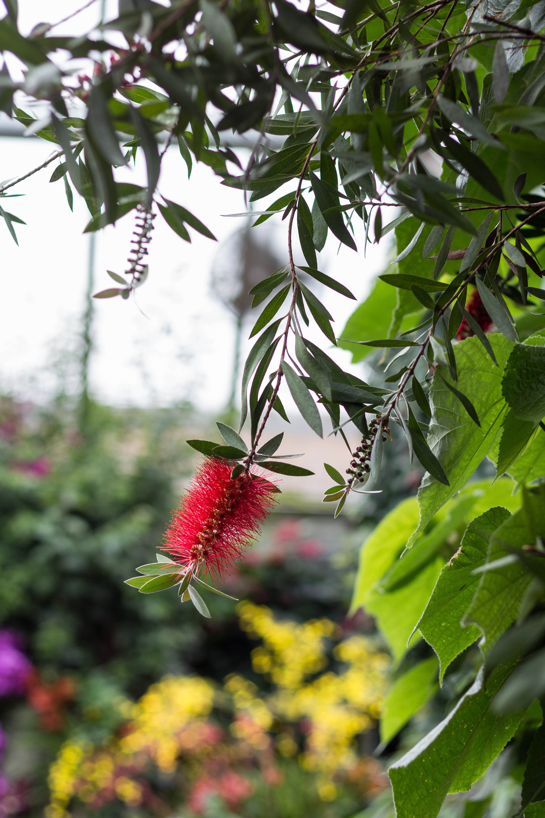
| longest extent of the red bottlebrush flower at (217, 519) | 0.085 m. |
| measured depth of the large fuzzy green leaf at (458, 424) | 0.591 m. |
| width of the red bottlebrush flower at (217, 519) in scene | 0.057 m. |
